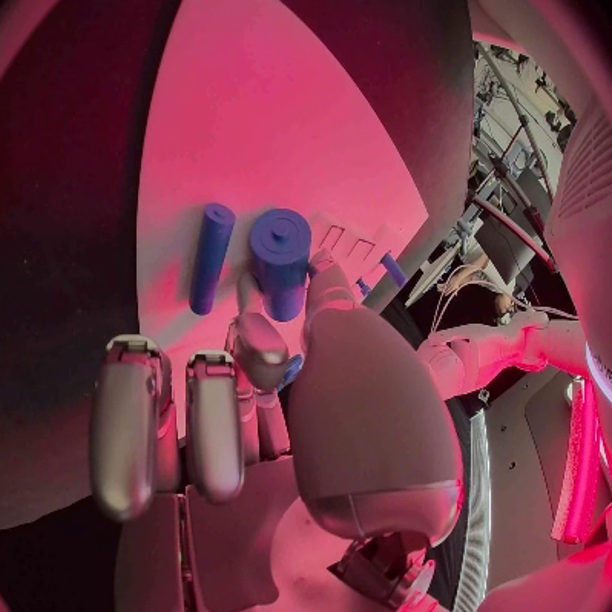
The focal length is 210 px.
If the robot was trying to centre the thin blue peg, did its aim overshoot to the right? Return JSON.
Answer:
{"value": "yes"}
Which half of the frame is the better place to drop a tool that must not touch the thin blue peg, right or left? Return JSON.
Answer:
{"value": "right"}
